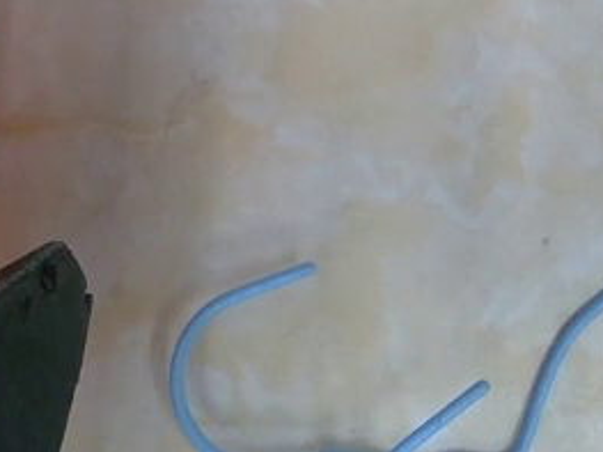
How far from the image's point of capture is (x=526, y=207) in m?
0.296

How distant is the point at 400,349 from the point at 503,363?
0.103ft

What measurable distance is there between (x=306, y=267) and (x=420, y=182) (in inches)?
1.70

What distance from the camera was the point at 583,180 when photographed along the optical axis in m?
0.298

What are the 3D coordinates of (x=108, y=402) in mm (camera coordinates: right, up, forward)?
(-53, -48, 285)

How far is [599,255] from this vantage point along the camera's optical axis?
297 mm

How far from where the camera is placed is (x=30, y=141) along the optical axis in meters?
0.285

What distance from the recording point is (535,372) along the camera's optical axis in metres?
0.295

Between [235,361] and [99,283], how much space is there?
0.144 feet

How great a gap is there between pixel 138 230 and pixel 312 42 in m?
0.075

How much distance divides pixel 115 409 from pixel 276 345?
1.88 inches

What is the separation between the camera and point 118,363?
0.285 metres

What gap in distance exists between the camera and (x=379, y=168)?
0.293 meters

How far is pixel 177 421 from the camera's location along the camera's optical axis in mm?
286

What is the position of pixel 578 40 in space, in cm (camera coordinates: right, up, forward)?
(8.6, 5.8, 29.9)

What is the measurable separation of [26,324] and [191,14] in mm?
179

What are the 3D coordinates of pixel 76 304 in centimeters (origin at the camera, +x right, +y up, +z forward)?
(-3.3, -1.1, 15.1)

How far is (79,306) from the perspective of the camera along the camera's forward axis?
0.150 metres
